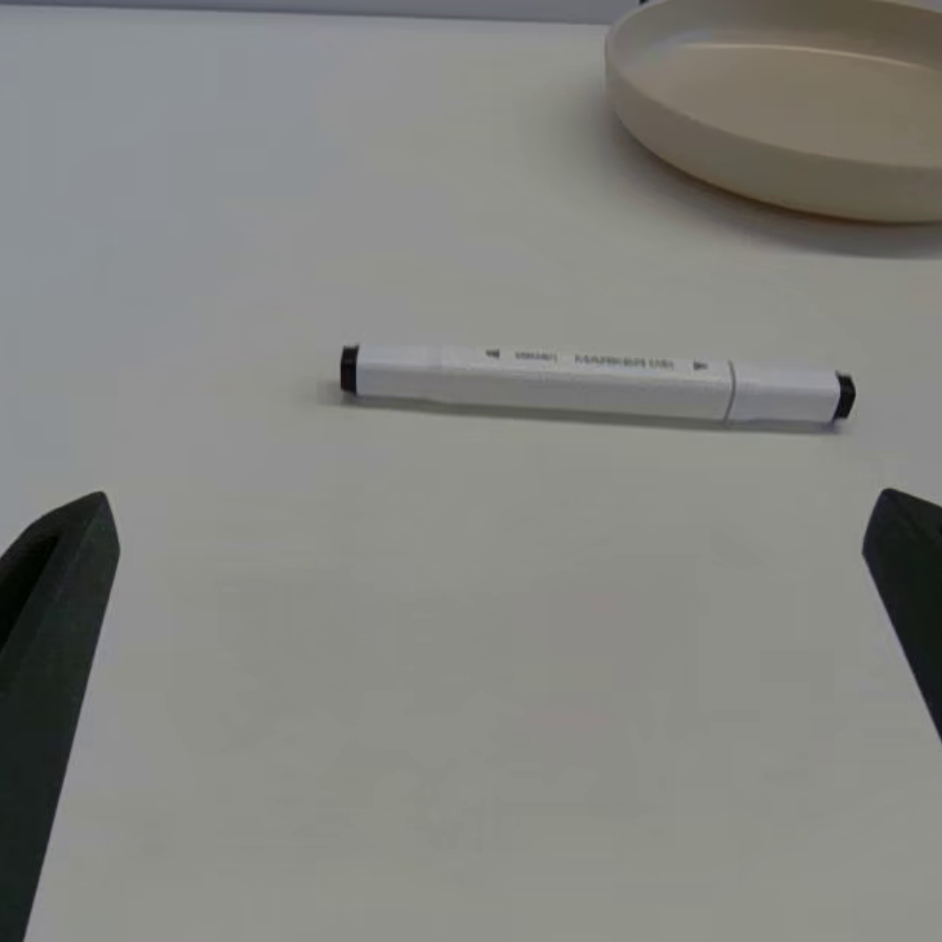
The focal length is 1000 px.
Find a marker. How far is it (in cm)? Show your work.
Location: (719, 390)
Edges: (340, 364), (853, 400)
Apparent size = √((853 − 340)² + (400 − 364)²) = 514 px
Actual size ≈ 15.1 cm
Distance = focal length × actual size / apparent size = 1000 × 15.1 / 514 = 29.4 cm
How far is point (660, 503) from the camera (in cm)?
27.5
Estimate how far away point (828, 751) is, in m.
0.216
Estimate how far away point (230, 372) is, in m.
0.316
